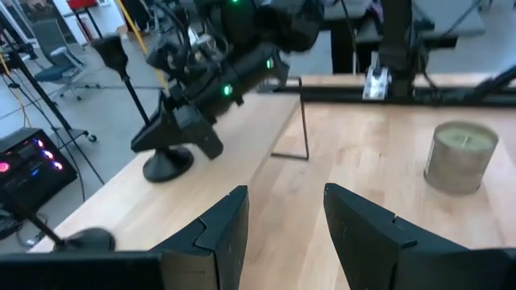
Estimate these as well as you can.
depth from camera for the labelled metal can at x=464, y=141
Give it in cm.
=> 37.3 centimeters
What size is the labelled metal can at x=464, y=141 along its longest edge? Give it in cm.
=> 11.3 centimeters
